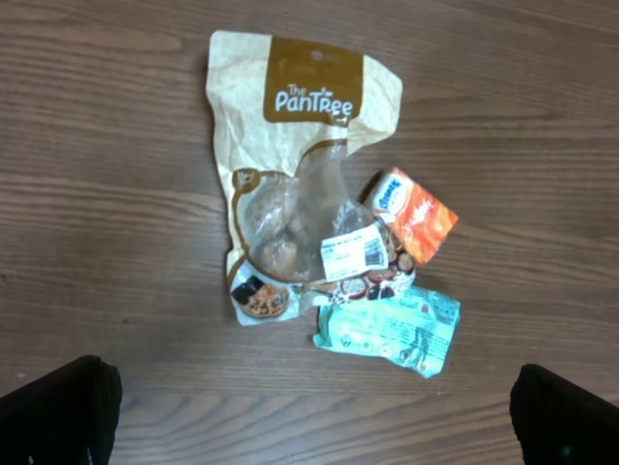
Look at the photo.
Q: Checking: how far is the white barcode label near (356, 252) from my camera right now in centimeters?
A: 31 cm
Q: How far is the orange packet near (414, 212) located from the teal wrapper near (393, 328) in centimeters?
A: 10 cm
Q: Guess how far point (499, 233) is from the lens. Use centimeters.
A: 40 cm
